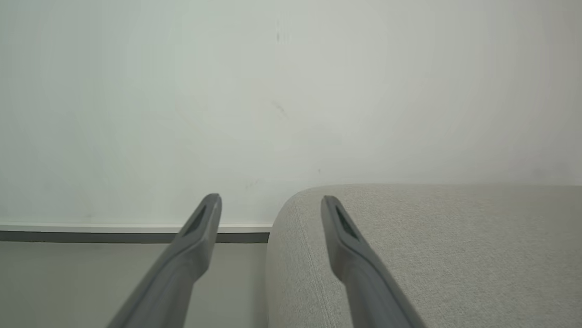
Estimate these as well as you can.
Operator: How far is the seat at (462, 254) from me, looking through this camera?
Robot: 29.9 cm.
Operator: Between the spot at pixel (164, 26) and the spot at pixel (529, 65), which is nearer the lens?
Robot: The spot at pixel (164, 26).
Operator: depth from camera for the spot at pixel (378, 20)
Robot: 61.7 cm.
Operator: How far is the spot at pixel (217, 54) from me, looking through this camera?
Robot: 59.4 cm.
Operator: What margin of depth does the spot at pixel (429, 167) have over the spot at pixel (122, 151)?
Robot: 15.1 cm.
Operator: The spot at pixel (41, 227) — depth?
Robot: 67.5 cm.
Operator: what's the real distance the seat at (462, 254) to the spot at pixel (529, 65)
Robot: 69.8 cm.
